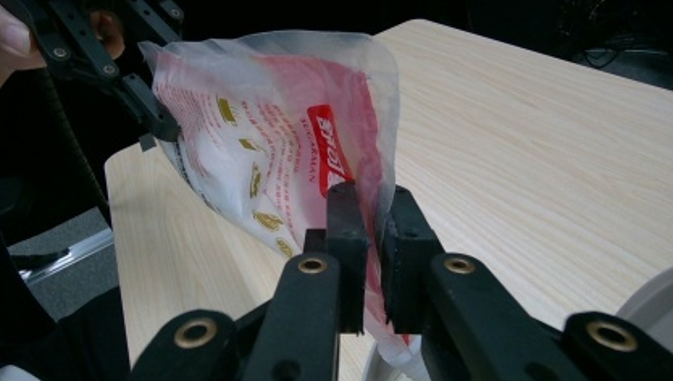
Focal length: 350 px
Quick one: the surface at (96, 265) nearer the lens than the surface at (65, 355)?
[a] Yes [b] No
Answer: [b] No
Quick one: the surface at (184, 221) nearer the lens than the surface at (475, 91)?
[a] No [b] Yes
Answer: [b] Yes
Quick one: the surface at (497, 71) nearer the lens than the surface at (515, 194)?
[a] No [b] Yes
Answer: [a] No
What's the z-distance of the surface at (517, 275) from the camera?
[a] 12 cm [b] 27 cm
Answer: [b] 27 cm
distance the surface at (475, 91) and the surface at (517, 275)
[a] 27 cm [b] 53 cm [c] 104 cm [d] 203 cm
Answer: [a] 27 cm
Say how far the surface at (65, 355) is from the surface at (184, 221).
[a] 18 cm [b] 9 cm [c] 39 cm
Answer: [a] 18 cm
